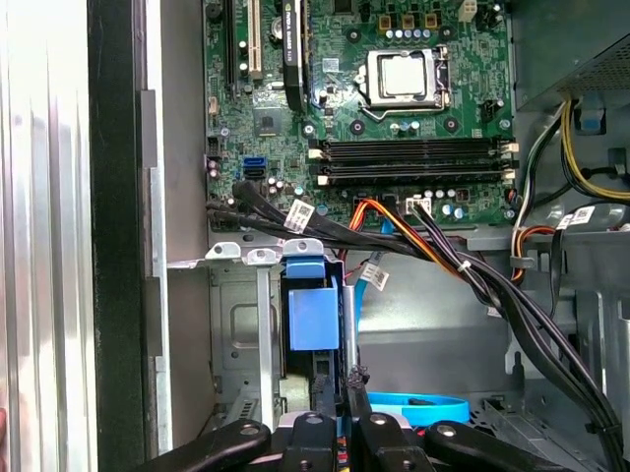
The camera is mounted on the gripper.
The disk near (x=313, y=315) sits 0.17 metres from the camera.
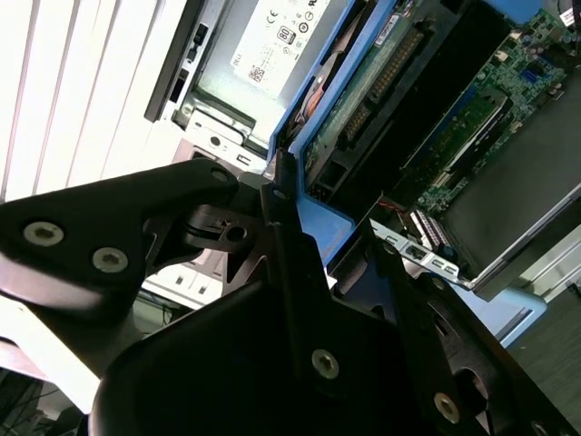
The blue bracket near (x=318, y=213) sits 0.13 metres from the camera.
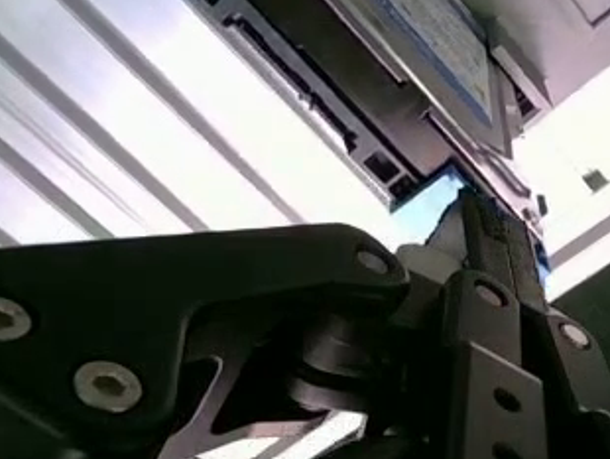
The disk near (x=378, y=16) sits 0.19 metres from the camera.
